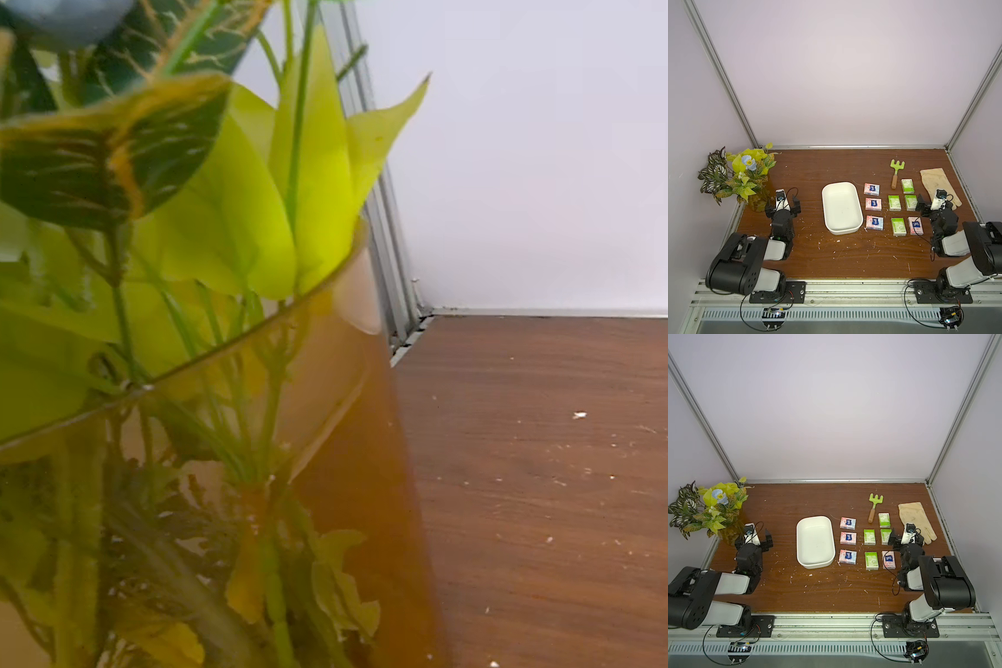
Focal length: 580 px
Pick the nearer of the spot at pixel [614, 249] and the spot at pixel [647, 6]. Tell me briefly.
Closer: the spot at pixel [647, 6]

Pick the nearer of the spot at pixel [473, 646] and the spot at pixel [470, 557]. Tell me briefly.
Closer: the spot at pixel [473, 646]

Pick the nearer of the spot at pixel [661, 489] and the spot at pixel [568, 299]. Tell me briefly.
Closer: the spot at pixel [661, 489]

Where along the depth axis is the spot at pixel [487, 198], counting from the camera? Tell me briefly.
About 51.6 centimeters.

How far are the spot at pixel [568, 299] and the spot at pixel [473, 646] from each other? Tell me briefly.
~34.6 centimeters

Estimate the distance that separates the spot at pixel [470, 557] and the spot at pixel [614, 249]. Tell me briefly.
Looks like 31.2 centimeters.

Find the real distance, not the image one, between the spot at pixel [647, 6] and the spot at pixel [487, 198]. Tell me briefly.
~18.0 centimeters

